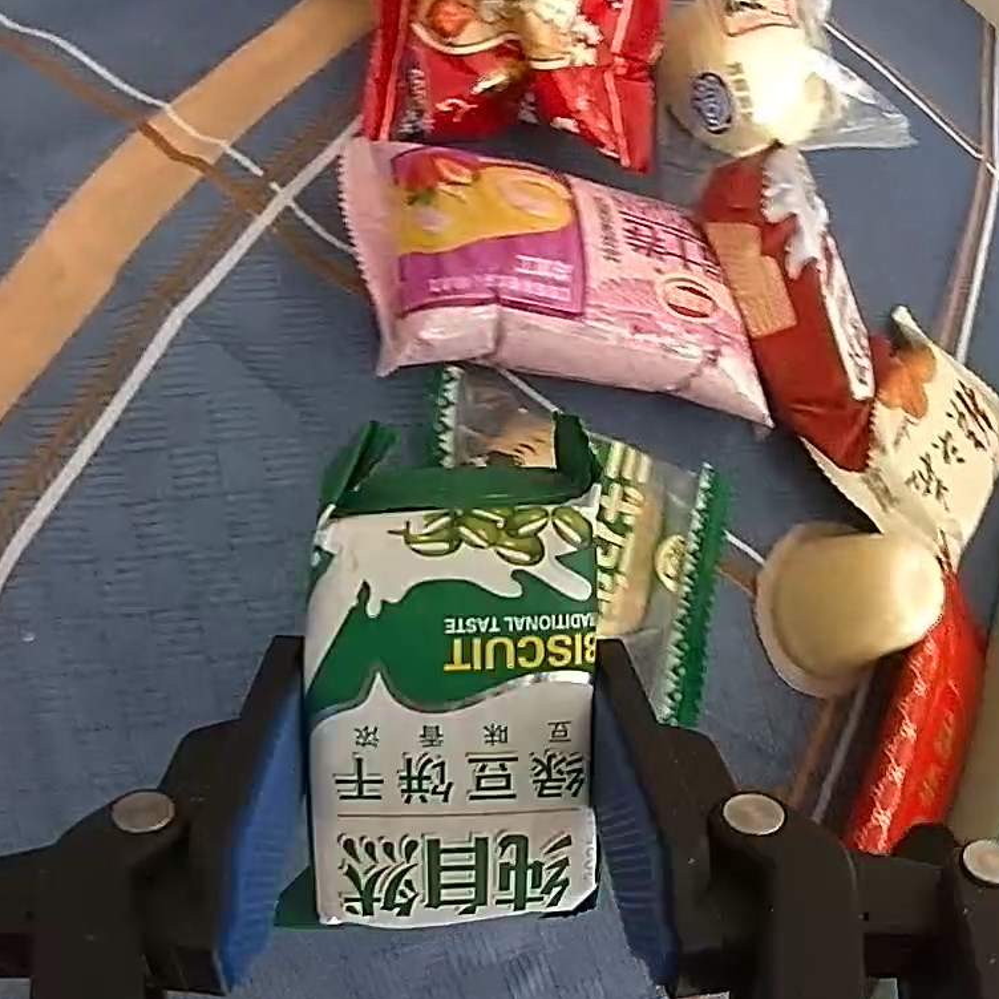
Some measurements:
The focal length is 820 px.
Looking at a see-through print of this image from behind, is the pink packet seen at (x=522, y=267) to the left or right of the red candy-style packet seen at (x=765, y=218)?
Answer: Right
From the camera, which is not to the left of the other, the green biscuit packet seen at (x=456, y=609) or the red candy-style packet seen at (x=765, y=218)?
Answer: The red candy-style packet
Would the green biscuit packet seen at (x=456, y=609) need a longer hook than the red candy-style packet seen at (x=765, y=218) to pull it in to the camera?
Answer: No
